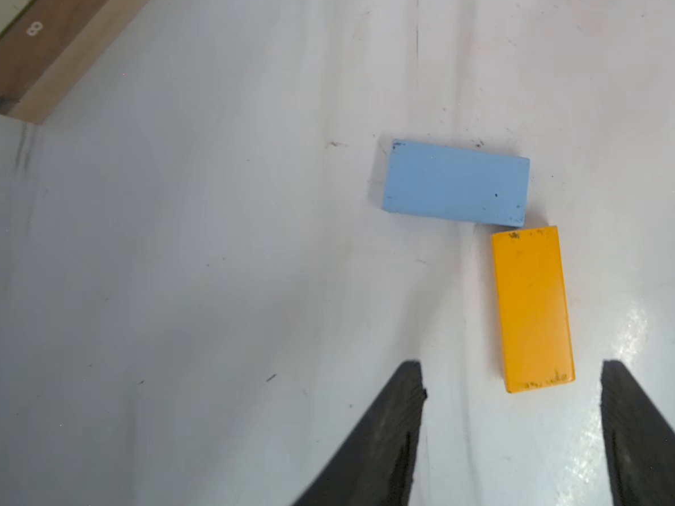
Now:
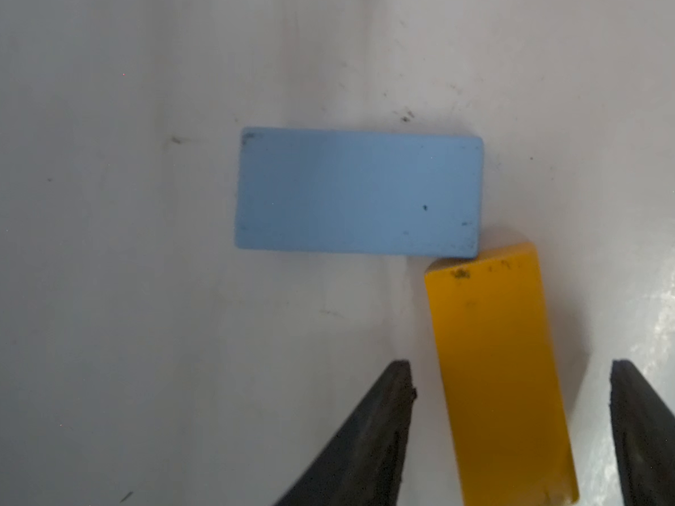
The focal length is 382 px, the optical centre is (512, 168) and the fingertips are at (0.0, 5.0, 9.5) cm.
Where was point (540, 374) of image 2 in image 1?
[557, 302]
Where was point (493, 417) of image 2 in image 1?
[528, 323]
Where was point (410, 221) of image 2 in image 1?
[486, 202]
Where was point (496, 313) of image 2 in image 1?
[534, 260]
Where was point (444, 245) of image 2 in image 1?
[506, 217]
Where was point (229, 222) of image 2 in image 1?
[364, 197]
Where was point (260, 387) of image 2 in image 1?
[372, 306]
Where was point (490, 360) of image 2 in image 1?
[529, 288]
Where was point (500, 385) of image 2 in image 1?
[534, 303]
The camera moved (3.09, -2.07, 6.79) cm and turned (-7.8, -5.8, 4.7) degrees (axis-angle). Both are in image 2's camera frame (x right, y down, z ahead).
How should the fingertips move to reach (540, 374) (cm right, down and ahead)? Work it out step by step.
Match in image 1: (557, 302)
Lens distortion: small
With the camera's turn undone = (557, 302) rotated by (7.8, 5.8, -4.7) degrees = (603, 242)
Shift in y = 242 - 374 = -132 px
Pixels from centre = 242 - 168 = 74 px
Depth = (focal length * move down - pixels from centre * move ahead) / shift = (382 * (-2.07) - 74 * 6.79) / (-132) = (-790.74 - 502.46) / (-132) = -1293.2 / (-132) = 9.8 cm
Right of the camera: about 0.7 cm
Down from the camera: about 4.9 cm
From the fingertips = (right, down, depth) - fingertips = (0.7, 4.9, 9.8) - (0.0, 5.0, 9.5) = (0.7, -0.1, 0.3) cm
Would closing now pinch that exact spot? yes
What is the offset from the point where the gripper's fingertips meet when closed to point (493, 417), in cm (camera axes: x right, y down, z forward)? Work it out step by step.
Match in image 1: (528, 323)
Lens distortion: small
With the camera's turn undone = (528, 323) rotated by (7.8, 5.8, -4.7) degrees = (576, 263)
Shift in y = 263 - 417 = -154 px
Pixels from centre = 263 - 168 = 95 px
Depth = (focal length * move down - pixels from centre * move ahead) / shift = (382 * (-2.07) - 95 * 6.79) / (-154) = (-790.74 - 645.05) / (-154) = -1435.79 / (-154) = 9.3 cm
Right of the camera: about -0.5 cm
Down from the camera: about 5.7 cm
From the fingertips = (right, down, depth) - fingertips = (-0.5, 5.7, 9.3) - (0.0, 5.0, 9.5) = (-0.5, 0.7, -0.2) cm
Would closing now pinch that exact spot? yes
